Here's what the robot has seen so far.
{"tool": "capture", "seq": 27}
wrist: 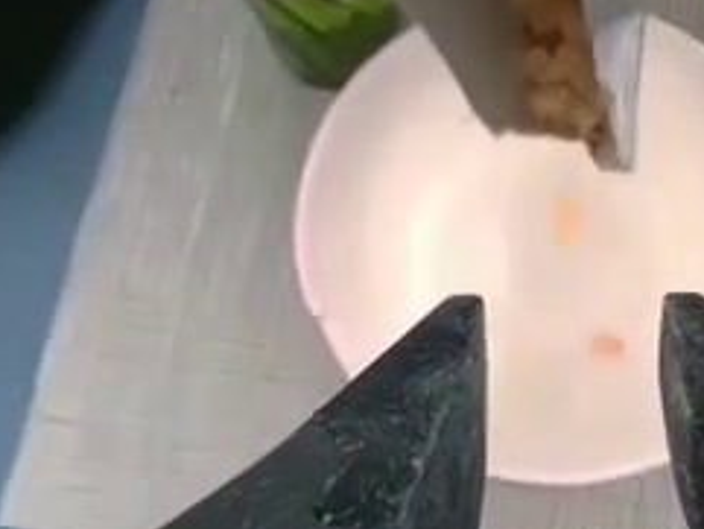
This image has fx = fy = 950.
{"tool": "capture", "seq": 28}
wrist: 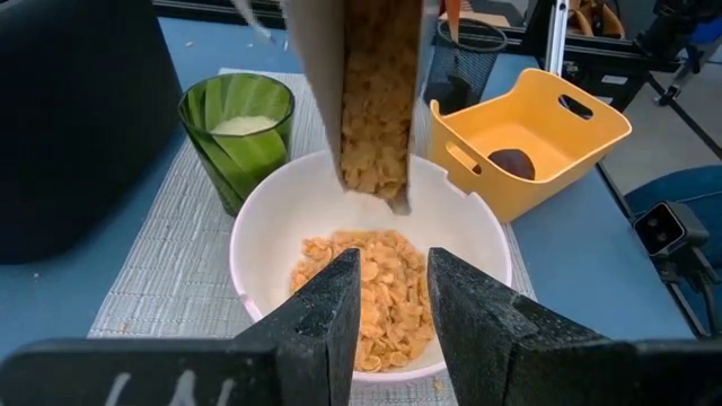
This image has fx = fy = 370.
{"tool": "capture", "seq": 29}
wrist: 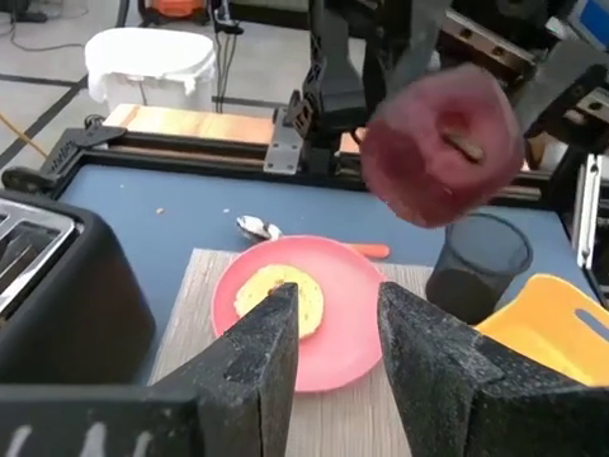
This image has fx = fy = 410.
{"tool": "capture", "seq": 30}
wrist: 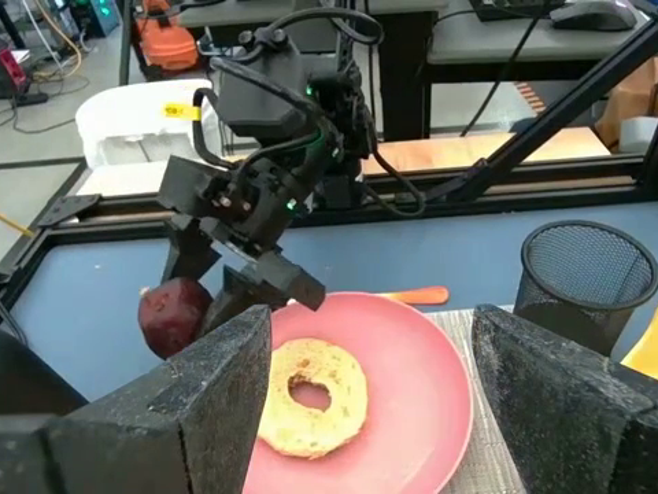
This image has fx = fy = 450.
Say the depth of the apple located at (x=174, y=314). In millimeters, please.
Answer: 335 mm.
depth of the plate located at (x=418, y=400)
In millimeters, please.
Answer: 347 mm.
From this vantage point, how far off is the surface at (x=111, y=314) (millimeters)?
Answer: 468 mm.
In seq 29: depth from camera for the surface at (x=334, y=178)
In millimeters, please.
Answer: 631 mm.
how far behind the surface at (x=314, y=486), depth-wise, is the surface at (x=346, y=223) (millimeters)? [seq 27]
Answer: 303 mm.
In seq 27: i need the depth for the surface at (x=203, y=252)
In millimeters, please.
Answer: 439 mm.
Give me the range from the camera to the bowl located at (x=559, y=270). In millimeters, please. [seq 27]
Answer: 412 mm.
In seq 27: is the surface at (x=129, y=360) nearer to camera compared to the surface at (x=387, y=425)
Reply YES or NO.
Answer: NO.
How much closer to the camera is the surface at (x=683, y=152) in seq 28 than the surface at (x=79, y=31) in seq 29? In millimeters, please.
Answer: 1082 mm.
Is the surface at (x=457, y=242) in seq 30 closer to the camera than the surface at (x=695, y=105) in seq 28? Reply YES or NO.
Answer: YES.
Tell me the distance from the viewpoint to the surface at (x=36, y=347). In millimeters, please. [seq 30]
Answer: 448 mm.
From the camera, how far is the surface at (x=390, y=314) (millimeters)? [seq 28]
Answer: 264 mm.
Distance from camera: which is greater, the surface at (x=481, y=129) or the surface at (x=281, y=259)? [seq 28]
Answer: The surface at (x=481, y=129).
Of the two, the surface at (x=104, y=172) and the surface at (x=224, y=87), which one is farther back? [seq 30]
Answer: The surface at (x=104, y=172).
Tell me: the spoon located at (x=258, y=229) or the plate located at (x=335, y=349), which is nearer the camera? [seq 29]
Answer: The plate.
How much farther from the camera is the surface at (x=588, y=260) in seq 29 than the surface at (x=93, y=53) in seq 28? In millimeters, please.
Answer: 266 mm.
